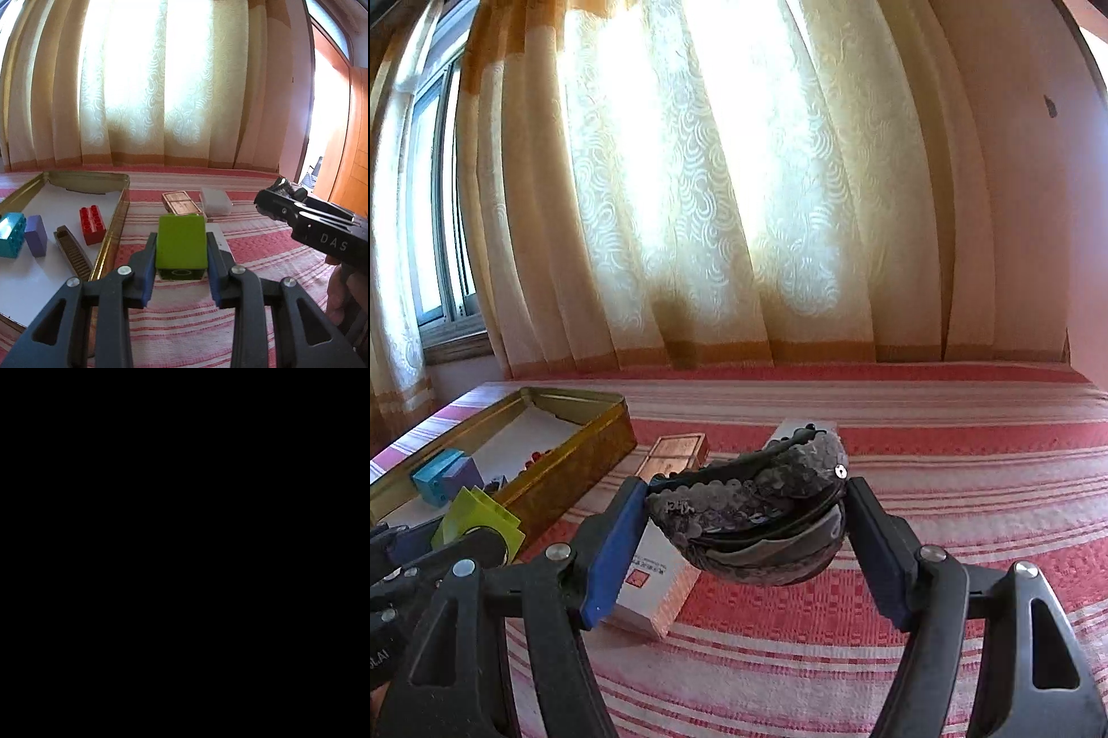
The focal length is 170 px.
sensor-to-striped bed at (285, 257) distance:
0.217 meters
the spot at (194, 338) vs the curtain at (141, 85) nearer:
the spot at (194, 338)
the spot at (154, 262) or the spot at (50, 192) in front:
the spot at (154, 262)
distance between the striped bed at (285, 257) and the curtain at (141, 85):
0.509 meters
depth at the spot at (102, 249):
0.135 meters
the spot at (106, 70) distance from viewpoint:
0.377 meters
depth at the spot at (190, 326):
0.118 meters
